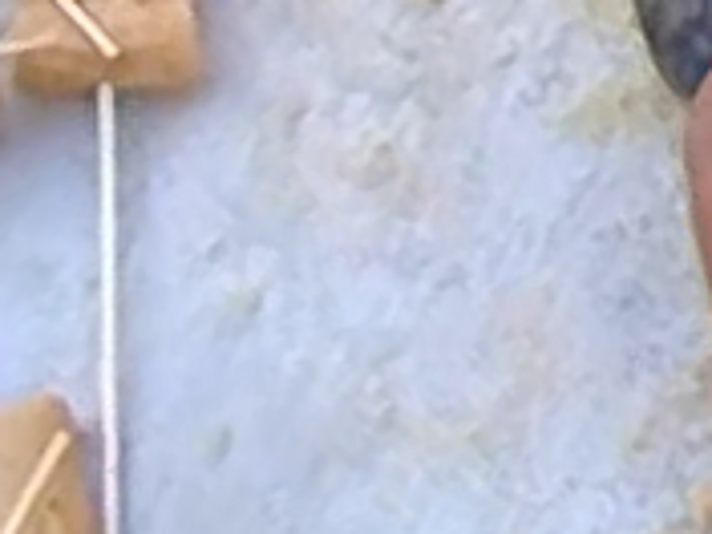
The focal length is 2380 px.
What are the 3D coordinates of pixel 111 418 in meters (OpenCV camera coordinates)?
(-0.047, 0.030, 0.467)

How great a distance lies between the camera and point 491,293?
1.553ft

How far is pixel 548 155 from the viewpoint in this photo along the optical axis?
1.583 ft

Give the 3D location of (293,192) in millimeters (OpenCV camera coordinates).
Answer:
(-12, -15, 482)

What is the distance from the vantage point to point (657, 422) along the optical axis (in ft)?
1.51

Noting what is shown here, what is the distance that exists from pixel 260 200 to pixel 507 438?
0.07m

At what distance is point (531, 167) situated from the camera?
482mm

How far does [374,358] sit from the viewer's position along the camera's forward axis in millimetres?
469

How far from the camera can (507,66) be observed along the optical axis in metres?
0.49

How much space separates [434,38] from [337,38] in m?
0.02

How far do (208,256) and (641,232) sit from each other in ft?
0.28

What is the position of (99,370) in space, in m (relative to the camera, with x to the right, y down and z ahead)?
(-0.050, 0.020, 0.470)

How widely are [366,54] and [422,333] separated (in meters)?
0.06

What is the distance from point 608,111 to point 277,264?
7.5 cm

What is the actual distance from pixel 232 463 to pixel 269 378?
1.9 centimetres

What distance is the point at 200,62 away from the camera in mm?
486

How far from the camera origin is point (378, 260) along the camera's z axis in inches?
18.75

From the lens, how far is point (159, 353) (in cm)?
47.2
